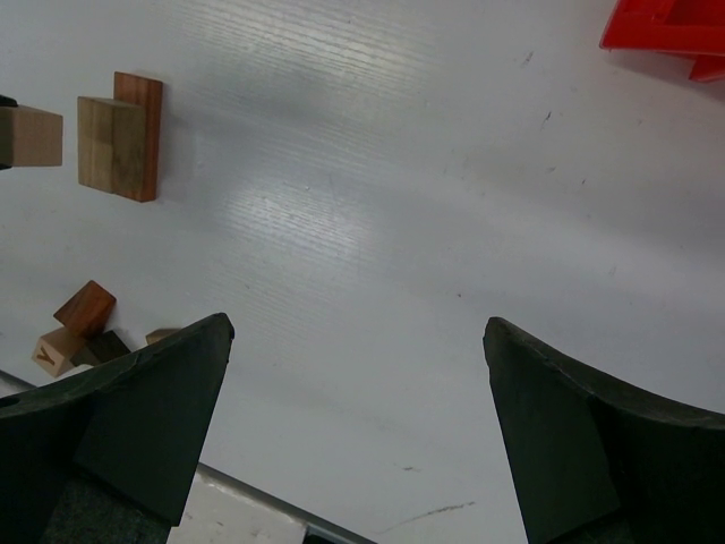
How far ahead of your fingertips is the reddish-brown wedge block at (x=84, y=314), counting only the way the gripper faces? Answer in centimetres. Tell me briefly.
Still 13.1 centimeters.
Robot, how far forward along the tool axis is the dark brown block at (x=107, y=346) from your fingertips? Answer in centimetres. Tell me briefly.
Around 11.4 centimeters to go.
How far should you strafe to line up with the reddish-brown wedge block at (x=84, y=314)? Answer in centimetres. Tell me briefly.
For the reddish-brown wedge block at (x=84, y=314): 24.4 centimeters left.
How far is the dark brown block at (x=107, y=346) displaced sideways from the gripper fingers? Answer in centimetres. Tell me briefly.
About 22.9 centimeters left.
